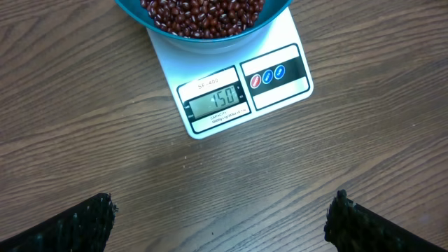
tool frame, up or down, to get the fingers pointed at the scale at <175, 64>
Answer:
Up.
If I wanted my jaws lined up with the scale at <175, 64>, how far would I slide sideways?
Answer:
Left 52 millimeters.
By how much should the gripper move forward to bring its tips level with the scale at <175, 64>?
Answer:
~174 millimeters.
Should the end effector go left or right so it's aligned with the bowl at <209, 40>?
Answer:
Left.
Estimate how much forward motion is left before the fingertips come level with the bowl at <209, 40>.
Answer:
~112 millimeters.
